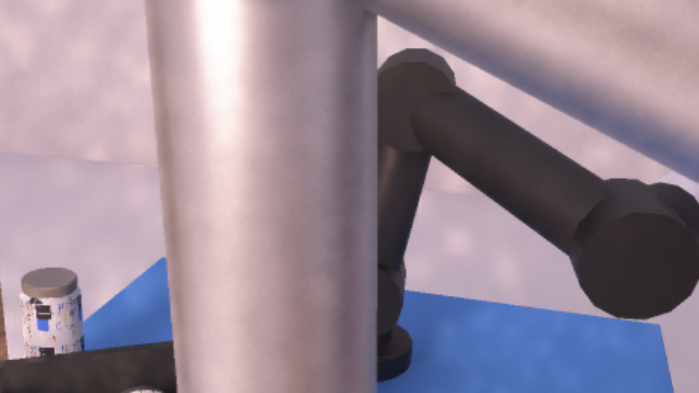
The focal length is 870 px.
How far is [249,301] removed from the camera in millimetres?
240

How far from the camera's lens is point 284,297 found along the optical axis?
0.787 ft

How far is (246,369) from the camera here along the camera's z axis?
0.246m

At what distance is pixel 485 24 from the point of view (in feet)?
0.709

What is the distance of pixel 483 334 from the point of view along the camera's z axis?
4.021 feet
